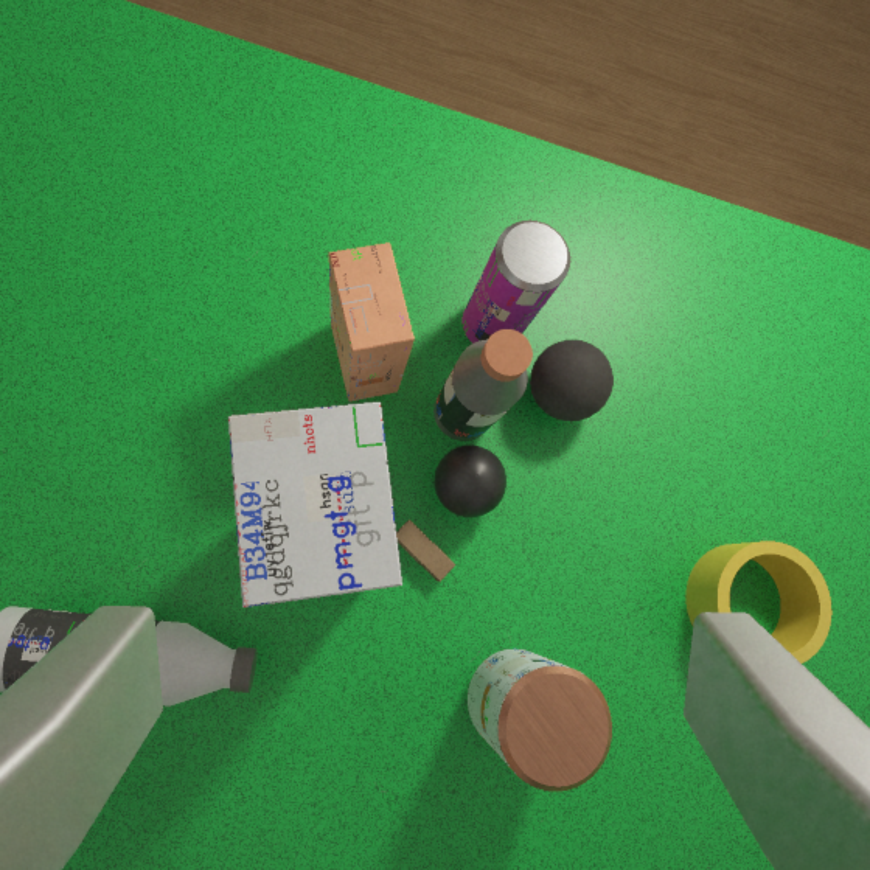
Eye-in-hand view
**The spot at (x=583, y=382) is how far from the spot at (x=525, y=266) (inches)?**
4

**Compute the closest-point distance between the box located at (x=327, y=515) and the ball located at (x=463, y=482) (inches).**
2

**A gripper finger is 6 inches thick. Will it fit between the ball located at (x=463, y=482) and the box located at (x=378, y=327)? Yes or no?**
No

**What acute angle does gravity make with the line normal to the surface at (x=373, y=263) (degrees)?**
0

